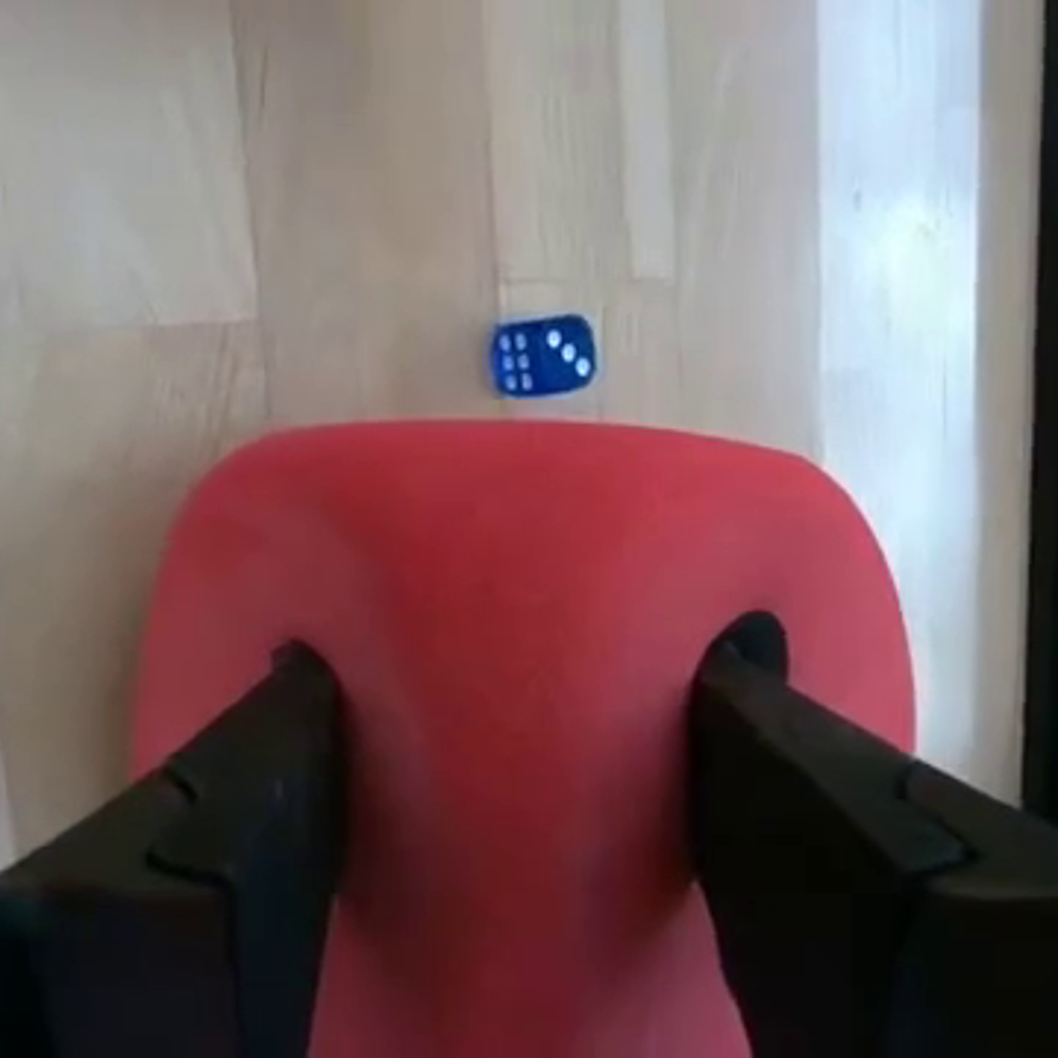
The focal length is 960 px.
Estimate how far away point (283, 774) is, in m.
0.074
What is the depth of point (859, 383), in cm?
21.3
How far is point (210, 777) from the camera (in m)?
0.072
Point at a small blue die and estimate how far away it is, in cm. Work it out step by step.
Pixel: (542, 357)
Edges: (542, 318), (542, 398)
Size in pixels = 398 - 318 = 80 px
True size: about 1.3 cm
Distance = focal length * true size / size in pixels = 960 * 1.3 / 80 = 15.6 cm
